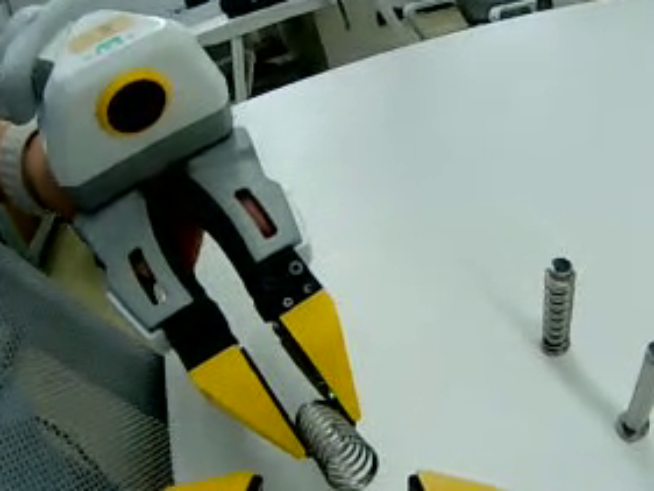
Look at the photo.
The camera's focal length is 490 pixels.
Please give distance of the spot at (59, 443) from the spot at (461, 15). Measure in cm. 239.5 centimeters
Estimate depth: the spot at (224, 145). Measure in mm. 211 millimeters
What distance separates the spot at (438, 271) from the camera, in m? 0.331 meters
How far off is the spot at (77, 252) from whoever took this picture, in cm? 233.2 centimeters
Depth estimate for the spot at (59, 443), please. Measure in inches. 9.8 inches
